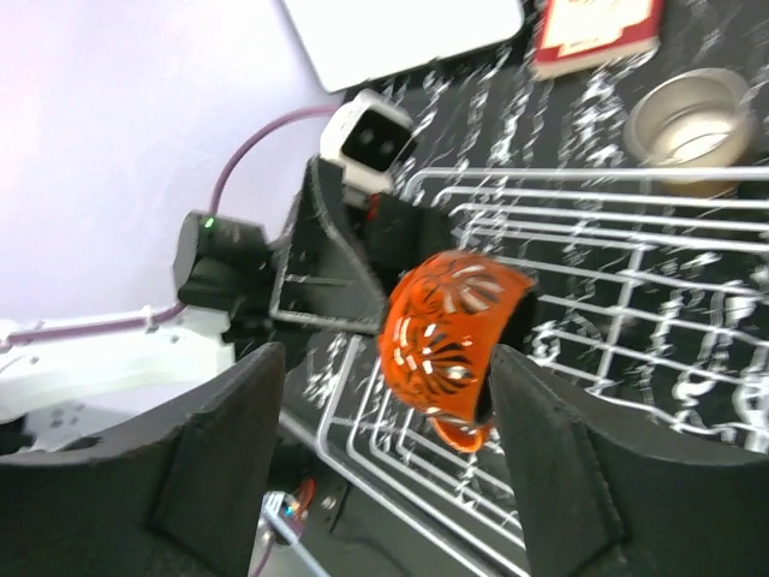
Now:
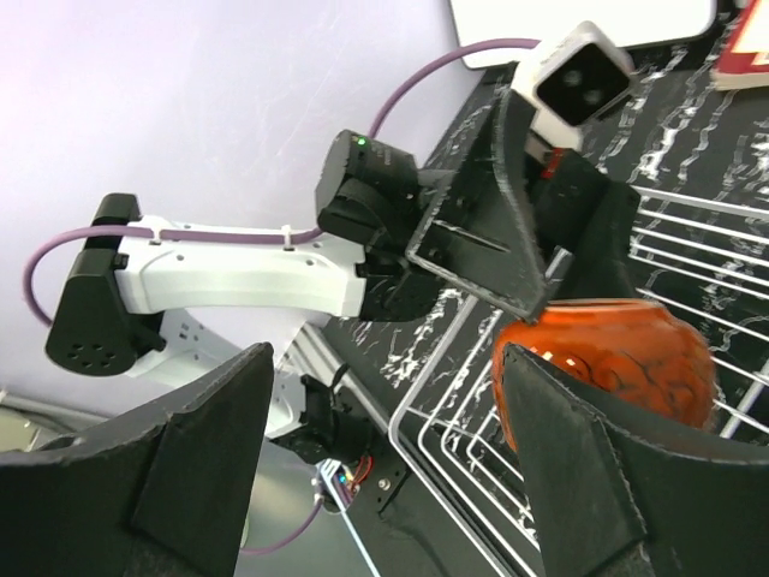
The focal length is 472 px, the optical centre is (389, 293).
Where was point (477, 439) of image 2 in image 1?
[406, 433]
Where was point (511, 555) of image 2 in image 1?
[458, 533]
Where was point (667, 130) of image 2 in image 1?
[507, 120]
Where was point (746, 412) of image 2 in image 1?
[616, 343]
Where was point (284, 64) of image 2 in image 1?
[143, 113]
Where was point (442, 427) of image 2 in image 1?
[370, 430]
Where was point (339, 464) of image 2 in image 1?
[282, 496]
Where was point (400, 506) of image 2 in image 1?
[349, 519]
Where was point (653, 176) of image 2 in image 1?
[505, 160]
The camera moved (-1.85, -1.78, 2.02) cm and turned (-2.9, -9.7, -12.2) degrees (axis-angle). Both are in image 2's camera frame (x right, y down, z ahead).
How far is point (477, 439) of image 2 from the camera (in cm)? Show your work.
Match in image 1: (406, 433)
Lens distortion: small
With the camera's turn undone = (406, 433) rotated by (2.9, 9.7, 12.2) degrees = (458, 418)
Shift in y = 418 - 439 = -21 px
Pixels from centre = 418 - 293 = 125 px
Depth = (focal length * move down - pixels from centre * move ahead) / shift = (472 * (-1.78) - 125 * 2.02) / (-21) = (-840.16 - 252.5) / (-21) = -1092.66 / (-21) = 52.0 cm
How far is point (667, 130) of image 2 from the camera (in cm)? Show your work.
Match in image 1: (507, 120)
Lens distortion: small
With the camera's turn undone = (507, 120) rotated by (2.9, 9.7, 12.2) degrees = (640, 120)
Shift in x = 640 - 667 = -27 px
Pixels from centre = 640 - 389 = 251 px
Depth = (focal length * move right - pixels from centre * move ahead) / shift = (472 * (-1.85) - 251 * 2.02) / (-27) = (-873.2 - 507.02) / (-27) = -1380.22 / (-27) = 51.1 cm
